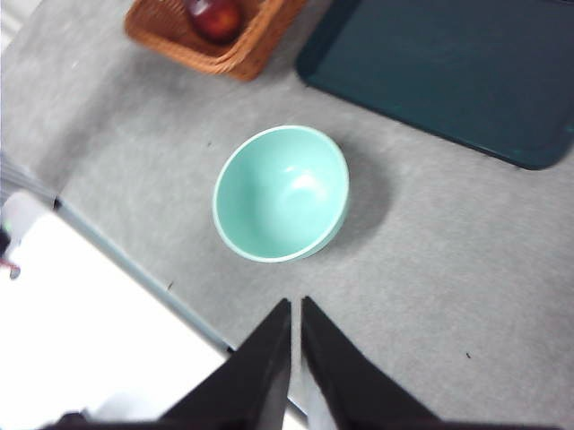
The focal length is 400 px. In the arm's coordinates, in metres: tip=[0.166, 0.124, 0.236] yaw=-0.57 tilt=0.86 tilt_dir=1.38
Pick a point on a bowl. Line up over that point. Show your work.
Bowl: at (282, 193)
Where the gripper would land: (405, 360)
Gap right in the picture ≈ -0.098 m
Gap up in the picture ≈ 0.149 m
Picture right, in the arm's axes = (cos(yaw), sin(yaw)) = (cos(-0.57), sin(-0.57)) = (0.842, -0.540)
Picture up, in the arm's axes = (-sin(yaw), cos(yaw)) = (0.540, 0.842)
Move = gap right · picture right + gap up · picture up = -0.098 · (0.842, -0.540) + 0.149 · (0.540, 0.842) = (-0.002, 0.178) m
Goal = tip + move = (0.166, 0.124) + (-0.002, 0.178) = (0.164, 0.302) m
Distance to move = √((-0.002)² + 0.178²) = 0.178 m
Already lined up (within 0.02 m)? 0.178 ≥ 0.02, so no
